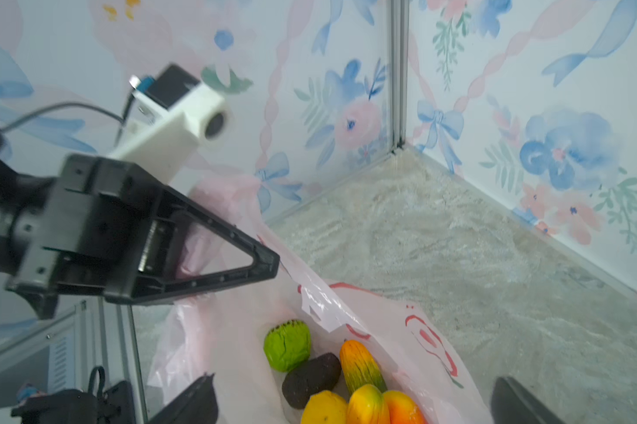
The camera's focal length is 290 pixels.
Say whether the bumpy green ball located at (288, 337) appears up or down from the long orange-and-green fruit located at (366, 420) in the image. up
Which way should the gripper move sideways to line up with the bumpy green ball located at (288, 337), left or right? left
Left or right: which lateral move takes the gripper away from the lemon located at (323, 417)? right
Must the bag located at (216, 328) go left or right to be in the horizontal centre of the picture? right
Moving the bag located at (216, 328) toward the long orange-and-green fruit located at (366, 420): is that a move to the left or to the right in this view? right
Direction in the image for moving the bag located at (216, 328) to the long orange-and-green fruit located at (366, 420)? Answer up or down. down
Thinking about the bumpy green ball located at (288, 337), would the bag located at (216, 328) need to go farther away from the camera or closer to the camera to end up in the same spot? farther
Suppose the bag located at (216, 328) doesn't move. Would the long orange-and-green fruit located at (366, 420) have to travel farther from the camera or closer to the camera to reach it? closer
